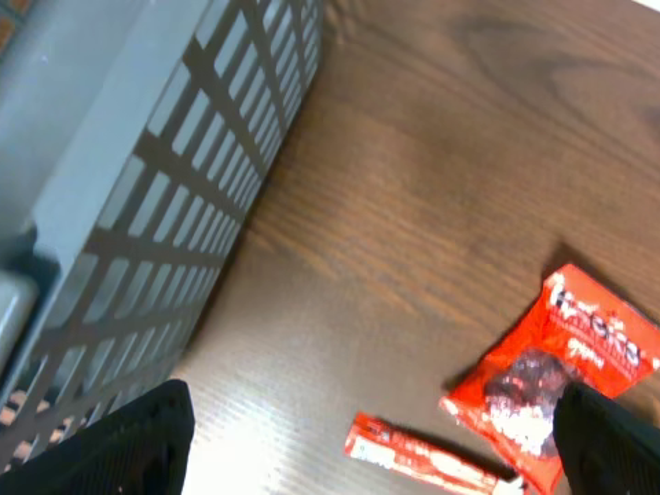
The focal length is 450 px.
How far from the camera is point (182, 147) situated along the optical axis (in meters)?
0.185

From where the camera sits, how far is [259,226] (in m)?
0.391

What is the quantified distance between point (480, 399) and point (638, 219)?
8.40 inches

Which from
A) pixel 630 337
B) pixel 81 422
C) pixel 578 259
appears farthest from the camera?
pixel 578 259

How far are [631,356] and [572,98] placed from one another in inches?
9.04

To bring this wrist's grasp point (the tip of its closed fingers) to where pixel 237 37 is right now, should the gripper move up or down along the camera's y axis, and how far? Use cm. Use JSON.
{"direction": "up", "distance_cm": 12.0}

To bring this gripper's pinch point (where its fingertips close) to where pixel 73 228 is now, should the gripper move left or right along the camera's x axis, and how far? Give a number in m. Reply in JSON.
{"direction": "left", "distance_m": 0.076}

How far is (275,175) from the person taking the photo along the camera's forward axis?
0.395 metres

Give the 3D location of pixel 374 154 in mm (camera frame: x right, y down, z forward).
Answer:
(40, -82, 391)

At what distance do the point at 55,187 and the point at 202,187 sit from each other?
0.103m

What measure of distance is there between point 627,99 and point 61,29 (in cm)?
50.3

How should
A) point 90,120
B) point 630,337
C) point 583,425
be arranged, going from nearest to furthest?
point 583,425 → point 90,120 → point 630,337

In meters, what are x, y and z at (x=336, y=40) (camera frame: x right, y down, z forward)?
(0.006, -0.188, 0.406)

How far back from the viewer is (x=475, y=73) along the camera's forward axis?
394 mm

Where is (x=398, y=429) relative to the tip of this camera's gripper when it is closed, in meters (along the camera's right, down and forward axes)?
(0.048, 0.116, 0.268)

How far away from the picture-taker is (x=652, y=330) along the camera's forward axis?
0.335 metres

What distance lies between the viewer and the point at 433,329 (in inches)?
14.61

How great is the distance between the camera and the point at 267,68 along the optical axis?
0.238 m

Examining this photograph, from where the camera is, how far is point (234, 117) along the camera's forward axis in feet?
0.743

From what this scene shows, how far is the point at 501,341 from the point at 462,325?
0.035m

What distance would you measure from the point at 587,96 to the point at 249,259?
33.6cm

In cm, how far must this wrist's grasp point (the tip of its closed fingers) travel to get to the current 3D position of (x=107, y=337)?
14.2

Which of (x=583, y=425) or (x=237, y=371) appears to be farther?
(x=237, y=371)

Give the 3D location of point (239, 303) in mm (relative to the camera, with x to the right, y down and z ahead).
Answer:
(-75, 47, 385)

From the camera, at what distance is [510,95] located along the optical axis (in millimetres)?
389

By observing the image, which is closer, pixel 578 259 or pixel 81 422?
pixel 81 422
